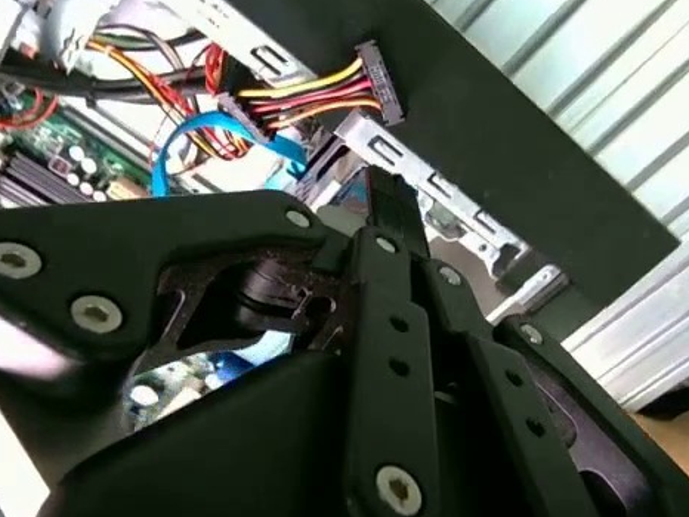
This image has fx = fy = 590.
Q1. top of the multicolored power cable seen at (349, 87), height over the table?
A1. It reaches 7.0 inches.

